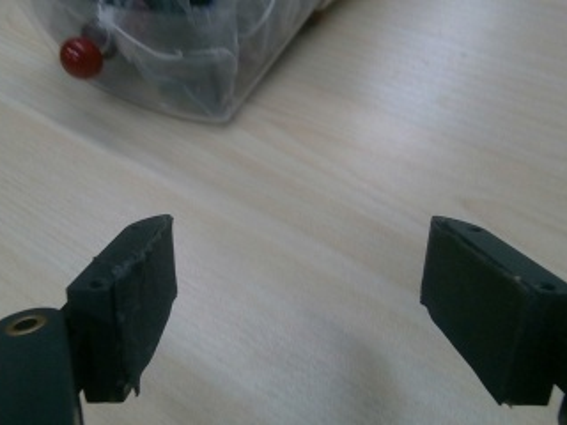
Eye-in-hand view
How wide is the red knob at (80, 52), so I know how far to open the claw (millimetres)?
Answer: 17 mm.
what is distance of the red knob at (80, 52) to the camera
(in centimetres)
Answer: 16.2 cm.
